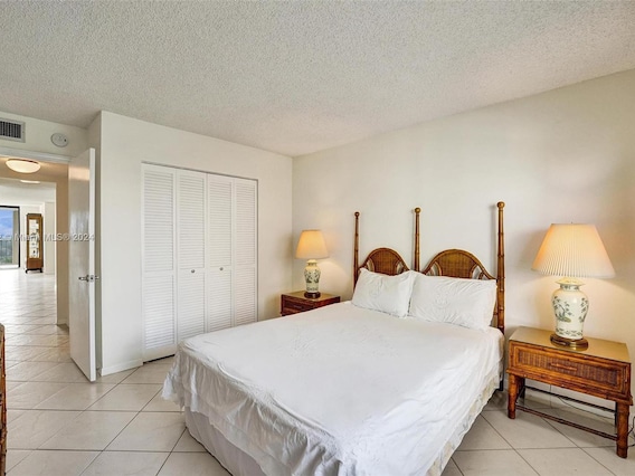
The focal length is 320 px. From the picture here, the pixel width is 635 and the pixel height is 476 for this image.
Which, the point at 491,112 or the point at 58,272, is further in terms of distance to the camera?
the point at 58,272

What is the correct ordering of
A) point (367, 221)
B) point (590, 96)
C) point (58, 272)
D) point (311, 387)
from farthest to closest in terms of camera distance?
point (58, 272), point (367, 221), point (590, 96), point (311, 387)

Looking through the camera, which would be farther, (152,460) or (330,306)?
(330,306)

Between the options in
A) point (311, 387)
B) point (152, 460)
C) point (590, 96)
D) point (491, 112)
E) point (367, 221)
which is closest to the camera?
point (311, 387)

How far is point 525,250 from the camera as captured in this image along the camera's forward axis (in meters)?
2.69

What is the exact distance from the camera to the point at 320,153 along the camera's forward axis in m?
4.33

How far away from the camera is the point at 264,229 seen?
4.42 m

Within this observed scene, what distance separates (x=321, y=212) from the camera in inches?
170

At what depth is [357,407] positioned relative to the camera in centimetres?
134

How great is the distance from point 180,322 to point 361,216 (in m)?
2.43

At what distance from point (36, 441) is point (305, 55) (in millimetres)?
3034

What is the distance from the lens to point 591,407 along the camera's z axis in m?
2.40

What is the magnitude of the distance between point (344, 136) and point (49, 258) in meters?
10.8

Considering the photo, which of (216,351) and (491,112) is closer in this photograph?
(216,351)

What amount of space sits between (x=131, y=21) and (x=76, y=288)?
2.65 metres

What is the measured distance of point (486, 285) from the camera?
266cm

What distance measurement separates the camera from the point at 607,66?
225cm

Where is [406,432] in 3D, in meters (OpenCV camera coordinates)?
(0.36, 0.80, 1.32)

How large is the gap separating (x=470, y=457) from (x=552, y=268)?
1312 mm

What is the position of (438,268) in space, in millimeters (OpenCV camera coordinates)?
(1181, 300, 3155)

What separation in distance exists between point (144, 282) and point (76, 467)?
1.77 metres

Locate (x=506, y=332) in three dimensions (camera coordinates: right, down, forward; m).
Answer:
(1.61, 0.80, 2.76)

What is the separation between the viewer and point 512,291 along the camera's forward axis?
275 cm
